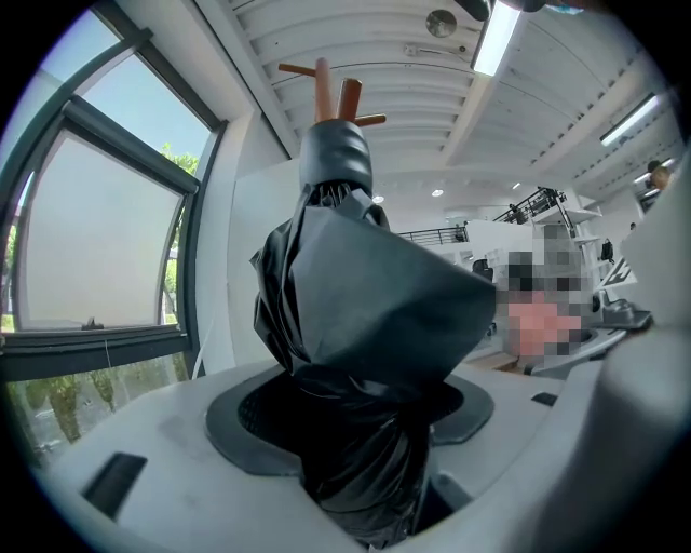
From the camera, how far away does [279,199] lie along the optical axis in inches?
24.94

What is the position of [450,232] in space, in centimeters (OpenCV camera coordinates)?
(459.9, -193.1, 648.4)

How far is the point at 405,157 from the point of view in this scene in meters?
1.819

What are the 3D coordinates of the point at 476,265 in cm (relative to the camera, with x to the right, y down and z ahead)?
(196.2, -16.3, 211.1)

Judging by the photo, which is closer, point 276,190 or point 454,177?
point 276,190

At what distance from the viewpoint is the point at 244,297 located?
0.605 metres

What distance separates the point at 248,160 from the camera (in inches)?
31.27

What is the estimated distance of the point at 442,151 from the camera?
5.600 ft

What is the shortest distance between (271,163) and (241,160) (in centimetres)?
43.6

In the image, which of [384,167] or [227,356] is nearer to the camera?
[227,356]

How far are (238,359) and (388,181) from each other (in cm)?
244.5

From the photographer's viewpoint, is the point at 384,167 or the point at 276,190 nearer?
the point at 276,190

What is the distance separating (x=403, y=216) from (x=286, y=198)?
239.80 inches

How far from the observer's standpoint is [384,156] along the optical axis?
1869 millimetres

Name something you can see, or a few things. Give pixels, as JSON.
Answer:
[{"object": "umbrella", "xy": [356, 336]}]

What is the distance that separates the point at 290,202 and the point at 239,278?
1.270ft

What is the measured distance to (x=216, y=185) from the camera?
27.83 inches

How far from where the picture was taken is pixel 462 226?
6.064 meters
